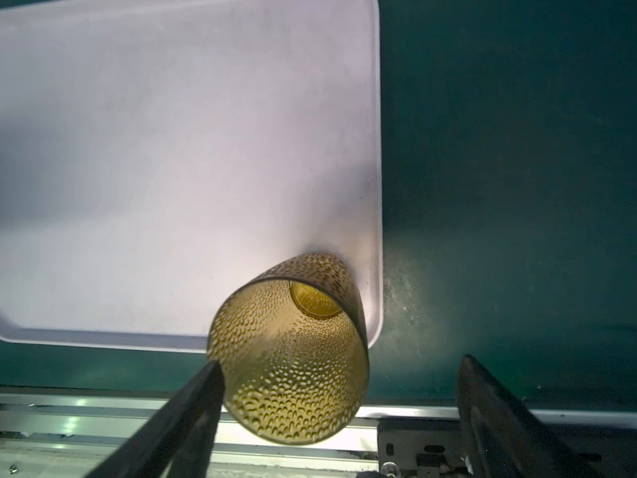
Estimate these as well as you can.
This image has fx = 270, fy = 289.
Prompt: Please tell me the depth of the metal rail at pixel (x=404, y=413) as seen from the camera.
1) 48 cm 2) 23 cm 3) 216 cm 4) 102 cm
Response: 2) 23 cm

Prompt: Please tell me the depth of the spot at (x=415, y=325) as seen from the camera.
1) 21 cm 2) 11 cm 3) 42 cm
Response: 1) 21 cm

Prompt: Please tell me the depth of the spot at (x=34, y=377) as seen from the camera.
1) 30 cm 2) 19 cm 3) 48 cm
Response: 1) 30 cm

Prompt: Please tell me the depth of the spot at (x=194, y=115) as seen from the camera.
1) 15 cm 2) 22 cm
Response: 2) 22 cm

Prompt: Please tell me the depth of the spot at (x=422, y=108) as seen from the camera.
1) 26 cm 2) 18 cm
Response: 2) 18 cm

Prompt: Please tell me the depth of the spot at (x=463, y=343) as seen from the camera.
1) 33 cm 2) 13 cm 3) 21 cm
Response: 3) 21 cm

